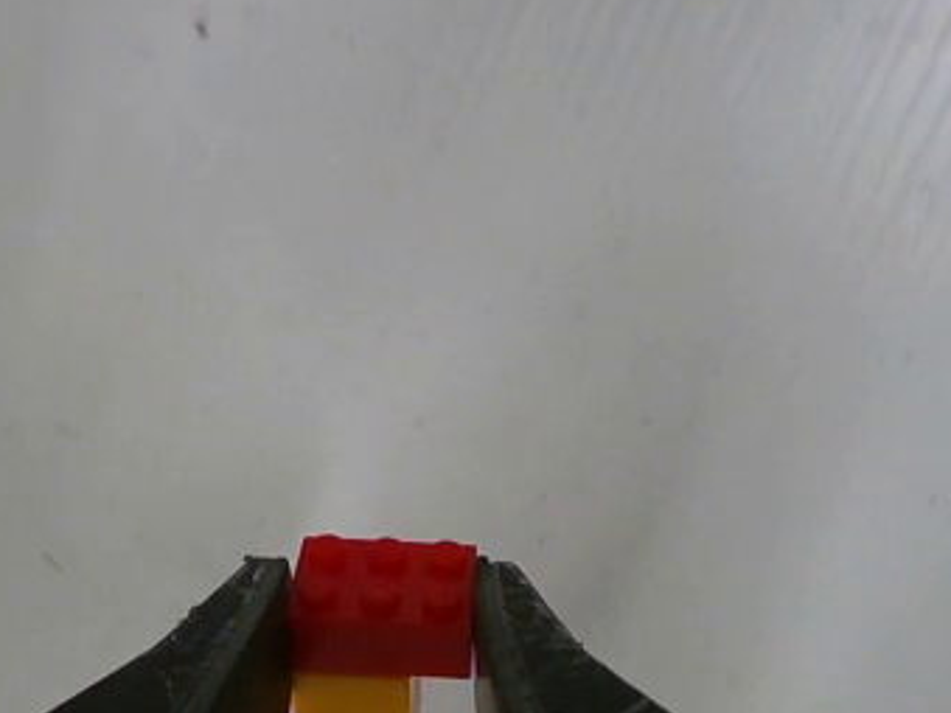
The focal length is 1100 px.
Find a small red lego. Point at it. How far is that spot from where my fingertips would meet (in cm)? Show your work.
Where the fingertips would meet: pixel (377, 584), depth ≈ 14.9 cm
Small red lego: pixel (385, 604), depth ≈ 13.6 cm
Ahead = object depth - fingertip depth = 13.6 - 14.9 = -1.3 cm
Right of the fingertips ≈ 0.2 cm
Down from the fingertips ≈ 0.1 cm
Distance = √(ahead² + right² + down²) = √((-1.3)² + 0.2² + 0.1²) = 1.3 cm
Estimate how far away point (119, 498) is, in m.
0.223
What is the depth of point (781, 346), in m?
0.206
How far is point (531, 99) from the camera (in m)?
0.194
